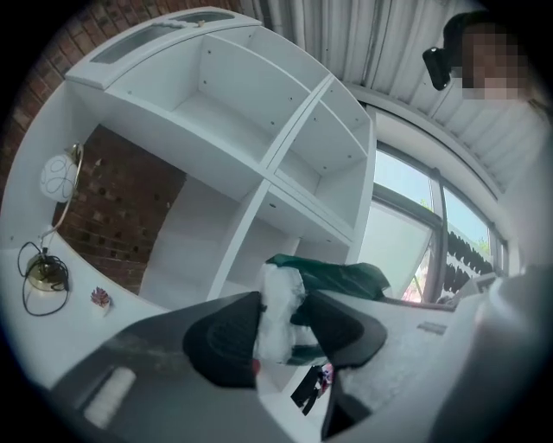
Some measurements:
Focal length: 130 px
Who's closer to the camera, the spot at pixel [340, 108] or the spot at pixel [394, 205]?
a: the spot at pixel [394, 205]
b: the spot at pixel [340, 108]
b
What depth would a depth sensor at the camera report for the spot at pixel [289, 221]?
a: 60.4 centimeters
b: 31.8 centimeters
b
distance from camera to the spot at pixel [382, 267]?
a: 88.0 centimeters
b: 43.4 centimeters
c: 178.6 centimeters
a
